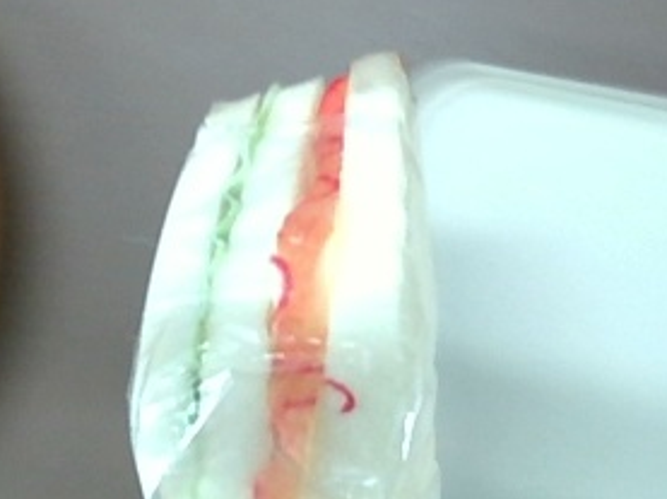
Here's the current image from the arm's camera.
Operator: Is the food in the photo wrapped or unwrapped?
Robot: It is wrapped in clear plastic.
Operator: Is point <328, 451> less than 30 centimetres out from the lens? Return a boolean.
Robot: True
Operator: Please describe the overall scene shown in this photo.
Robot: A sandwich in clear plastic wrapping, made of white bread with green and reddish-orange fillings, stands out against a plain grey surface. A pale, smooth object with a rounded corner lies to its right. A blurred dark brown shape is partly visible at the left edge.
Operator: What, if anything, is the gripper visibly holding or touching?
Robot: No gripper contact is visible.
